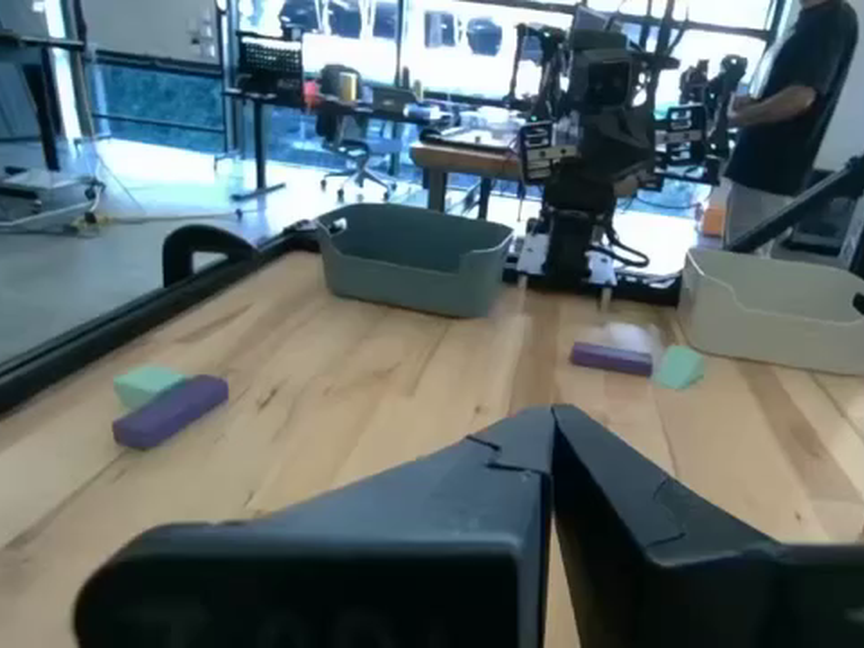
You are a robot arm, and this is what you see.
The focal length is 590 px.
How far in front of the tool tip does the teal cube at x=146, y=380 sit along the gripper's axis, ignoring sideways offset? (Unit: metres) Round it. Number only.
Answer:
0.27
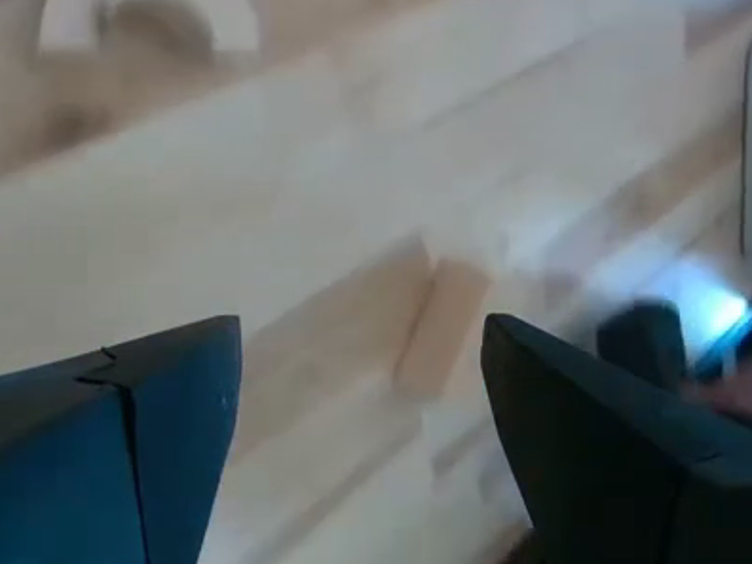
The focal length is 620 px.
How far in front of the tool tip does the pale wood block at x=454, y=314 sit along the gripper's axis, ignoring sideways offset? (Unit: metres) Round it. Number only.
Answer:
0.15
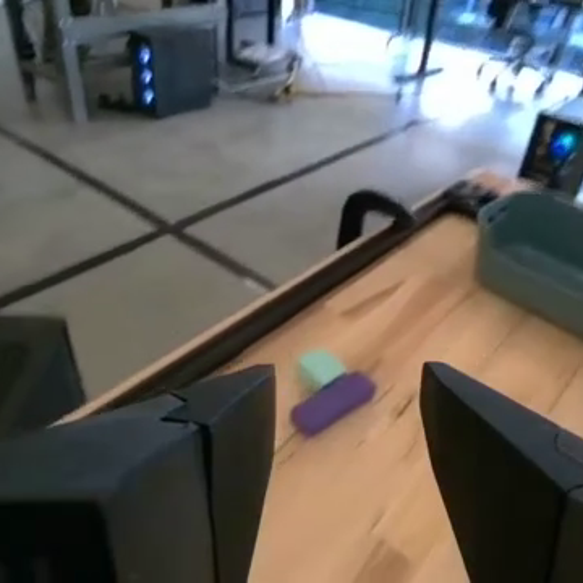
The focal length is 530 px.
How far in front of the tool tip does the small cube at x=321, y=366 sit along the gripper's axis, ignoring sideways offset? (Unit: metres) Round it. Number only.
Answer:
0.31
